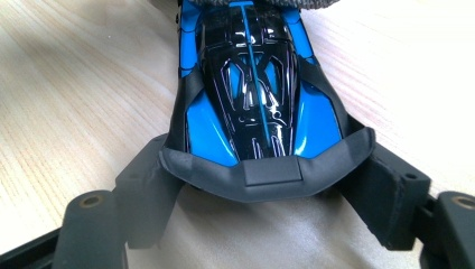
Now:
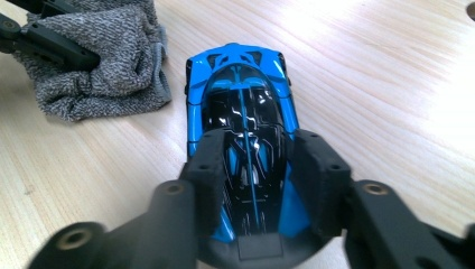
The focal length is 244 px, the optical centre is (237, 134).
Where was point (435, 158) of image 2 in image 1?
[471, 100]
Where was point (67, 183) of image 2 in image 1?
[32, 132]
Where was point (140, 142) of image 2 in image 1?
[122, 87]
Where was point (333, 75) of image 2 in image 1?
[346, 17]
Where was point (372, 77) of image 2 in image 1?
[391, 19]
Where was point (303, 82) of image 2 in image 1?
[312, 24]
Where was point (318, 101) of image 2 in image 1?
[331, 43]
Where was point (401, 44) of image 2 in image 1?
out of view
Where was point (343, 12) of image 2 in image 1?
out of view
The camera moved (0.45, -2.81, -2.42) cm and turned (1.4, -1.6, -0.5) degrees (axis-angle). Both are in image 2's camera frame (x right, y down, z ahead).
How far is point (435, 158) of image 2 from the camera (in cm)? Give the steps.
In image 1: (471, 100)
Lens distortion: small
Corrected for the turn = (471, 100) rotated by (-1.4, 1.6, 0.5) degrees = (484, 107)
Disparity in y = 107 - 158 = -51 px
Pixels from centre = 107 - 134 = -27 px
Depth = (focal length * move down - pixels from centre * move ahead) / disparity = (244 * (-2.81) - (-27) * (-2.42)) / (-51) = (-685.64 - 65.34) / (-51) = -750.98 / (-51) = 14.7 cm
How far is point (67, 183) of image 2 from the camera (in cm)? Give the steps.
In image 1: (32, 132)
Lens distortion: small
Corrected for the turn = (32, 132) rotated by (-1.4, 1.6, 0.5) degrees = (43, 136)
Disparity in y = 136 - 183 = -47 px
Pixels from centre = 136 - 134 = 2 px
Depth = (focal length * move down - pixels from centre * move ahead) / disparity = (244 * (-2.81) - 2 * (-2.42)) / (-47) = (-685.64 - (-4.84)) / (-47) = -680.8 / (-47) = 14.5 cm
